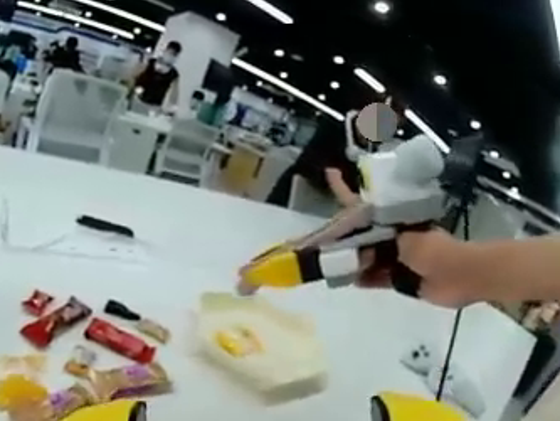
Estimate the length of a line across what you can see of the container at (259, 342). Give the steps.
Real size: about 20.2 cm
Opposite edges: (193, 317), (324, 373)
Apparent size = sqrt((324 - 193)^2 + (373 - 317)^2) = 142 px
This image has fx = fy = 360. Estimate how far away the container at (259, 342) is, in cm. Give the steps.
Distance = focal length * real size / apparent size = 360 * 20.2 / 142 = 51.2 cm
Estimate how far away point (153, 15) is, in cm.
505.7
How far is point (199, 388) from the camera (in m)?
0.375
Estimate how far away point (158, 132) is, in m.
2.867
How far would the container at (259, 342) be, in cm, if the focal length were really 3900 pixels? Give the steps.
Distance = focal length * real size / apparent size = 3900 * 20.2 / 142 = 554.8 cm
